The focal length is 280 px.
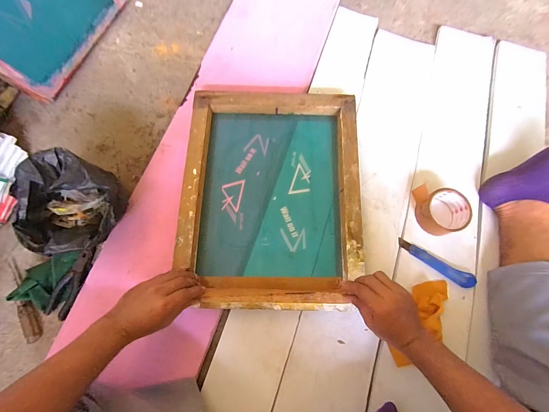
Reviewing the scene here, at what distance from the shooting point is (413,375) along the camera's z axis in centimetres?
49.3

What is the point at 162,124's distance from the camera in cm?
66.9

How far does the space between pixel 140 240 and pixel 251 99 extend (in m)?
0.389

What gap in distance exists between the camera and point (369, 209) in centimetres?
60.4

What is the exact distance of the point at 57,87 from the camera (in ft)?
2.148

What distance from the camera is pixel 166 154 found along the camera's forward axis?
629 millimetres

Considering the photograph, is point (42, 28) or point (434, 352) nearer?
point (434, 352)

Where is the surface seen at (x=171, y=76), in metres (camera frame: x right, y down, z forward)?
(-0.258, -0.326, 0.696)

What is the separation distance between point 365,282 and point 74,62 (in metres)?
0.821

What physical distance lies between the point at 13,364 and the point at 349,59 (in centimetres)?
97.2

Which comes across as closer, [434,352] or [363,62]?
[434,352]

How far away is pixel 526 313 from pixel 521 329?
28mm

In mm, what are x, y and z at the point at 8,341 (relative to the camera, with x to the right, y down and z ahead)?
(-509, 260, 530)

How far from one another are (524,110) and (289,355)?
30.27 inches

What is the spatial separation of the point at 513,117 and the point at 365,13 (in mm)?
455

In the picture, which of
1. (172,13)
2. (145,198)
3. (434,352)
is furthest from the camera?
(172,13)

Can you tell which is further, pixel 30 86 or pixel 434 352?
pixel 30 86

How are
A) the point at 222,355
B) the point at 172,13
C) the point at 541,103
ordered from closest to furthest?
the point at 222,355
the point at 541,103
the point at 172,13

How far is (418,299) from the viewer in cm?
53.8

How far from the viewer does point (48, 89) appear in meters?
0.641

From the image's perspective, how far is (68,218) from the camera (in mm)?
521

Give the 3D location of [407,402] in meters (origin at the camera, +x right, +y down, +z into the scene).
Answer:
(0.231, 0.343, 0.483)

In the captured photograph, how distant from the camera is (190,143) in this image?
0.598 m
